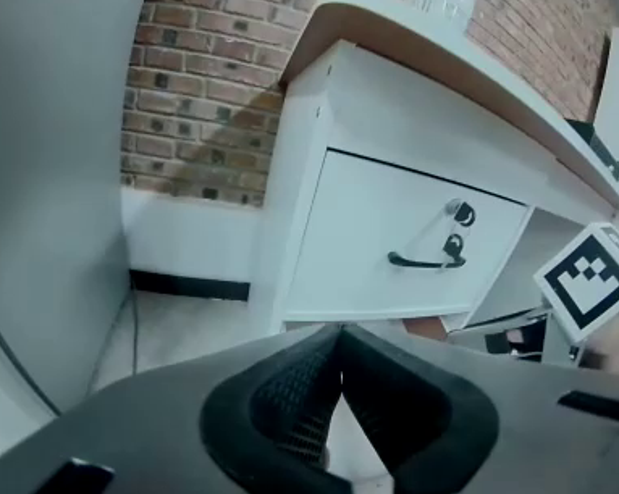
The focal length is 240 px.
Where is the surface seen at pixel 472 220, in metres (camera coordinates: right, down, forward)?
(0.162, -0.023, 0.212)

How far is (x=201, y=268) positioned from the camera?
2.750 feet

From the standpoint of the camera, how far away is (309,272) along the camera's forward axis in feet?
0.820

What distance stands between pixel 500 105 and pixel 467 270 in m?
0.227

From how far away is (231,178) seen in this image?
72.9cm

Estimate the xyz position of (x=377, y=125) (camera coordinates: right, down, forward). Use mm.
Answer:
(55, -99, 178)

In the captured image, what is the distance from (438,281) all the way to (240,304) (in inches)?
30.52

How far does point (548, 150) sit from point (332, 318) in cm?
36.8

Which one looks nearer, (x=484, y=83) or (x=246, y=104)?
(x=484, y=83)

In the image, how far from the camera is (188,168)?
2.253ft

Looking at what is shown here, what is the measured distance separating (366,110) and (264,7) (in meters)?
0.637

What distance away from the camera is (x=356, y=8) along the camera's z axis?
8.8 cm

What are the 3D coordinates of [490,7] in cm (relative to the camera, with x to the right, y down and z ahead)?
(67.5, -90.0, 50.4)

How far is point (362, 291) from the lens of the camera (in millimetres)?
281

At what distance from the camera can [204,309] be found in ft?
2.815

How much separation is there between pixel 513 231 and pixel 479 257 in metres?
0.070

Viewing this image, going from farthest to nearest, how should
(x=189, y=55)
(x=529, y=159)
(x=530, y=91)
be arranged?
(x=189, y=55) → (x=529, y=159) → (x=530, y=91)

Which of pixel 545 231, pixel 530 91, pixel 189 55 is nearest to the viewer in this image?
pixel 530 91

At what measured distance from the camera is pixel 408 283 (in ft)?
0.950

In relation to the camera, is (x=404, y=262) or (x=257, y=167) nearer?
(x=404, y=262)

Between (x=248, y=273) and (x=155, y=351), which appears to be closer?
(x=155, y=351)

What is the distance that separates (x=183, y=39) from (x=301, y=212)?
67.6 cm

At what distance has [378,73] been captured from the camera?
0.154 m
